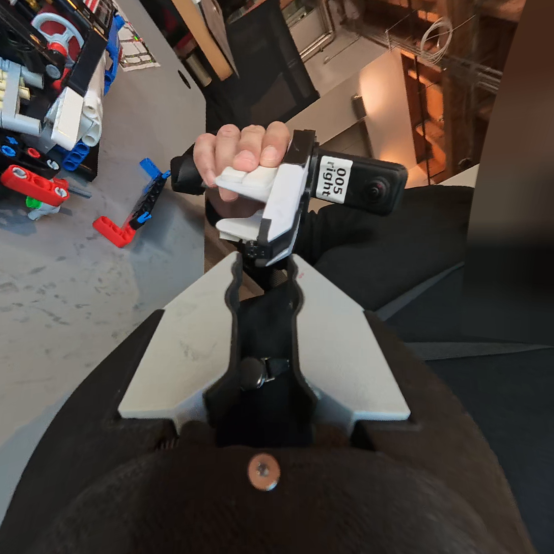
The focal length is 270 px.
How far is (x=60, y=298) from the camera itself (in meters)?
0.13

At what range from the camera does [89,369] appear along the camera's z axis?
13.0 cm

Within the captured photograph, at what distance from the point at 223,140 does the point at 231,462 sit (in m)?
0.22

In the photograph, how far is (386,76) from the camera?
4.90m

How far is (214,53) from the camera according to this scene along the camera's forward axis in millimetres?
566

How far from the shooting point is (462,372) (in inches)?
8.43

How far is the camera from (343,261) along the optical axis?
12.26 inches

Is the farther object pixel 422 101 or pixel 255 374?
pixel 422 101

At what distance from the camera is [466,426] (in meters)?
0.06

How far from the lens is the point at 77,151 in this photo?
0.16 m

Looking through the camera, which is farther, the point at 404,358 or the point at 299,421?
the point at 299,421

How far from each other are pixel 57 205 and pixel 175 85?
442 millimetres

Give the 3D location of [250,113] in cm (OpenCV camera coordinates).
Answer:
(-12.8, -76.2, 128.2)

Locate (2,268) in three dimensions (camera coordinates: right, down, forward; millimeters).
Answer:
(-122, -4, 116)

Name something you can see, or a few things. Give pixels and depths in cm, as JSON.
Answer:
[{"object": "black blue-pinned beam", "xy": [150, 196], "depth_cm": 21.9}, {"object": "red angled beam", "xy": [114, 231], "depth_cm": 17.4}]

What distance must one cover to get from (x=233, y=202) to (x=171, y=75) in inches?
14.25

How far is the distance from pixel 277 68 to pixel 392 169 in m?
1.36

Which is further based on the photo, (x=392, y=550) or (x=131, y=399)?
(x=131, y=399)
